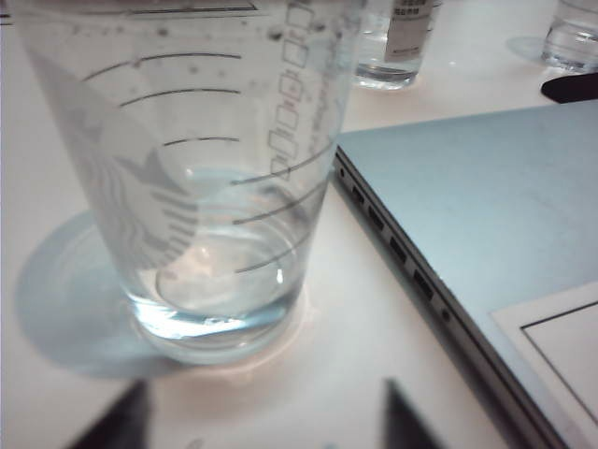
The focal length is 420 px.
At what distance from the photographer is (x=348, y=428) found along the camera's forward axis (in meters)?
0.140

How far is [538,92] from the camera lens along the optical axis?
38.4cm

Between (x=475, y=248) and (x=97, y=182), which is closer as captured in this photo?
(x=97, y=182)

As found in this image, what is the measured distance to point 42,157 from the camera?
23.6cm

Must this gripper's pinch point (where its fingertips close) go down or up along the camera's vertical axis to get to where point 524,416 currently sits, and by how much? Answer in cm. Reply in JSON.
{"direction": "down", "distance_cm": 2.4}

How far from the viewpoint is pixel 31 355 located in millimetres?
148

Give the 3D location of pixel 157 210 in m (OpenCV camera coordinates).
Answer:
(-0.035, -0.004, 0.098)

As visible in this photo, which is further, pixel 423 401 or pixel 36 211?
pixel 36 211

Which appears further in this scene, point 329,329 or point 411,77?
point 411,77

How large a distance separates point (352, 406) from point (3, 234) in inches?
6.64

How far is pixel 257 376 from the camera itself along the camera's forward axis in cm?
15.1

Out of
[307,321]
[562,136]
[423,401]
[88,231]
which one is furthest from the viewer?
[562,136]

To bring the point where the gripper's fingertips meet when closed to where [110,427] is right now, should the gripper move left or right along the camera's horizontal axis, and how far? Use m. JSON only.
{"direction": "left", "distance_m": 0.027}

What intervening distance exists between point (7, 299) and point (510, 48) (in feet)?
1.693

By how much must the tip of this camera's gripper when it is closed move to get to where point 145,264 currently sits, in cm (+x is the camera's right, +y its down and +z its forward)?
(-3.4, -2.7, 2.0)

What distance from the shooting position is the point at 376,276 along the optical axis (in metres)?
0.194

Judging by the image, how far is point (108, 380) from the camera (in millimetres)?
145

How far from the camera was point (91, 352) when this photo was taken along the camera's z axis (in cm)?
15.2

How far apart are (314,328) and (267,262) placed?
5.6 cm

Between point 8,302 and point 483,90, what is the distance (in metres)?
0.375

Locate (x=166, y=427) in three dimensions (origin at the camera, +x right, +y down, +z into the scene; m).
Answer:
(-0.044, 0.064, 0.135)

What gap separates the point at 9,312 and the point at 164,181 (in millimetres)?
114

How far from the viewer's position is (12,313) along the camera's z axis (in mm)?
160

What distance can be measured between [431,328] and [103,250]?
0.478ft

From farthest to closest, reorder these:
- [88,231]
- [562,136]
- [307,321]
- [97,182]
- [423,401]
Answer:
[562,136] > [88,231] > [307,321] > [423,401] > [97,182]

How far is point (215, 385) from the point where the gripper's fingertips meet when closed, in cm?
5.9

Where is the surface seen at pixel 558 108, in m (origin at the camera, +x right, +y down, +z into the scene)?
(0.178, -0.083, 0.302)
